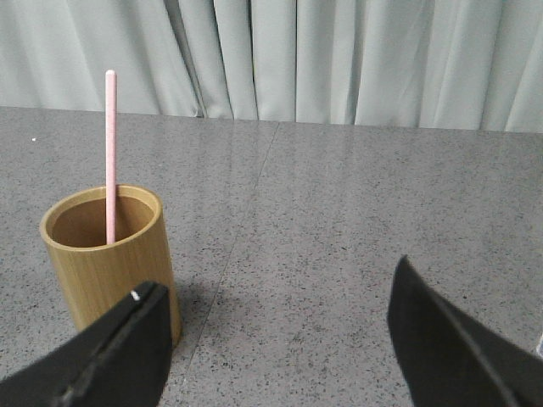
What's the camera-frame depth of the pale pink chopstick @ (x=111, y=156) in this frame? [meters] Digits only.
0.314

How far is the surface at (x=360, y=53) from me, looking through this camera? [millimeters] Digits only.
719

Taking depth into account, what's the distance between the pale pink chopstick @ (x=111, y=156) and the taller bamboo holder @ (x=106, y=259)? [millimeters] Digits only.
82

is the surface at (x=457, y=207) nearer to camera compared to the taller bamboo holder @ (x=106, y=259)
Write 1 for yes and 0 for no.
0

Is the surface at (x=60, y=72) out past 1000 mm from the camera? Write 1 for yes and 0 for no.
0

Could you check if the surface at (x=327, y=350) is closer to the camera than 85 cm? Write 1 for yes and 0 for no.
1

